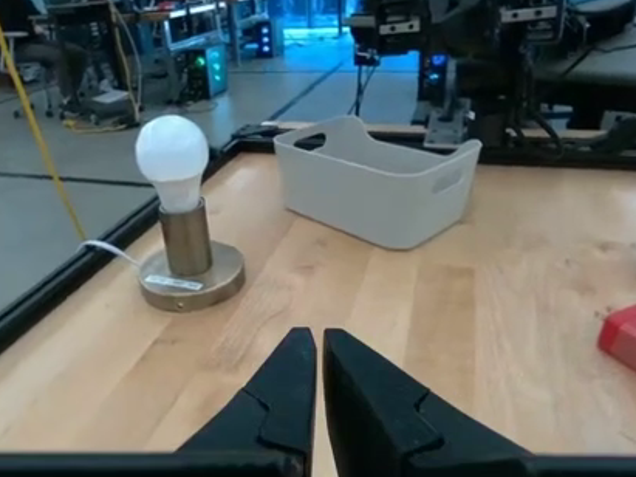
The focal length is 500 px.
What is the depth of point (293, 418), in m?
0.07
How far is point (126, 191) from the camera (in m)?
2.89
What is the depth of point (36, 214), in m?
2.69
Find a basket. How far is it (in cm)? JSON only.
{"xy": [379, 189], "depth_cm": 47.8}
